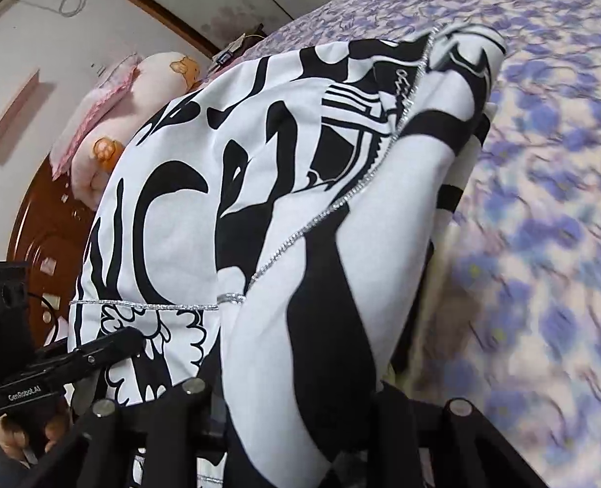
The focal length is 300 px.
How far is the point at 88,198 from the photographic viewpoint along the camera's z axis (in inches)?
39.01

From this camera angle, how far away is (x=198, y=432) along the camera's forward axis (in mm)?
64

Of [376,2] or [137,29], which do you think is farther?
[137,29]

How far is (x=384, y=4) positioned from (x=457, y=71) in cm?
86.6

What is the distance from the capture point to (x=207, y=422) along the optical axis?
6.7 cm

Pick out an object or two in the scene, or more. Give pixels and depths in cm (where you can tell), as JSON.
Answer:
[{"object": "wooden headboard", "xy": [44, 236], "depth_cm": 94.2}, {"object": "purple-flowered sheet", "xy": [584, 168]}, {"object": "garment", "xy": [201, 217], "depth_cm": 14.3}]

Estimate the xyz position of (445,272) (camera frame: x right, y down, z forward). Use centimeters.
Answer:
(15.6, 2.9, 29.6)

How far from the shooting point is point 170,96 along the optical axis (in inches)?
35.49

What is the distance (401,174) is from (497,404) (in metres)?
0.270

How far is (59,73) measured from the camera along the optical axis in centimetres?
101.4

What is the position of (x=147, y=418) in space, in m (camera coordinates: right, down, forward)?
(-0.041, 0.047, 0.063)

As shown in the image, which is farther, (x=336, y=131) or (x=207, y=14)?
(x=207, y=14)

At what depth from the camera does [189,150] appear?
0.498ft

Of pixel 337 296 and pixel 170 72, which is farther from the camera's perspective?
pixel 170 72

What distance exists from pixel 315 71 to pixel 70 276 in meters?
1.354

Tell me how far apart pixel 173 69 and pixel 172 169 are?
3.462 feet

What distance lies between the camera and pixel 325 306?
0.199 ft

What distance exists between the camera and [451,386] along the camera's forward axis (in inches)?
9.58
